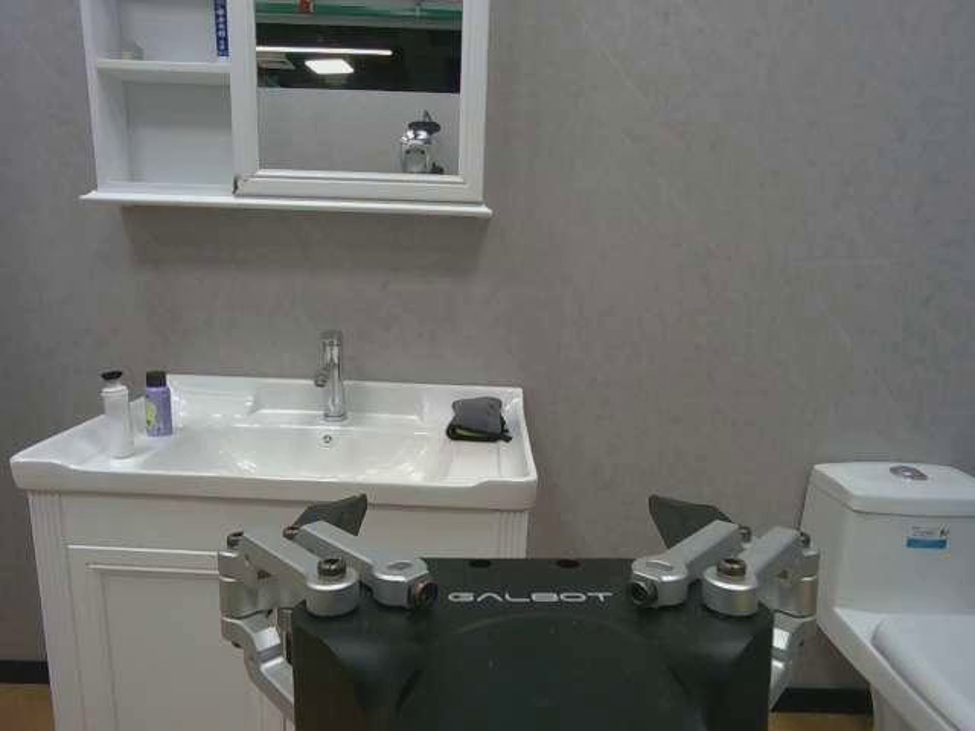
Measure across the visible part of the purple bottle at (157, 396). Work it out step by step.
Real size ≈ 12.5 cm
Endpoints: (156, 370), (160, 436)
Size in the image = √((160 − 156)² + (436 − 370)²) = 66 px
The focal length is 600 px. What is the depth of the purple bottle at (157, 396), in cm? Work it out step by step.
Distance from the camera = focal length × real size ÷ size in the image = 600 × 12.5 ÷ 66 = 113.6 cm
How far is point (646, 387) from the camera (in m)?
1.321
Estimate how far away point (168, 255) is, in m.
1.278
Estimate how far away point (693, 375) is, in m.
1.311
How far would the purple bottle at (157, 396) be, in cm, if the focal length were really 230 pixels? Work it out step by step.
Distance from the camera = focal length × real size ÷ size in the image = 230 × 12.5 ÷ 66 = 43.6 cm
